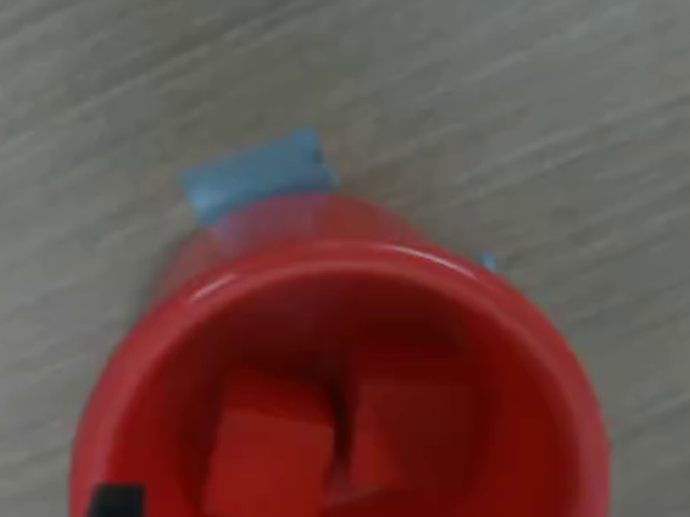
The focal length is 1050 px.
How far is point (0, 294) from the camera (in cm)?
25.7
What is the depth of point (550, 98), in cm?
25.0
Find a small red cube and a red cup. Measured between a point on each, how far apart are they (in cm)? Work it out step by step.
Small red cube: at (273, 445), depth ≈ 23.4 cm
Red cup: at (273, 280), depth ≈ 18.1 cm
Gap across the image ≈ 4.3 cm
Depth gap = 23.4 - 18.1 = 5.3 cm
Distance = √(gap across the image² + depth gap²) = √(4.3² + 5.3²) = 6.8 cm
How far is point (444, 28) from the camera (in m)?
0.25
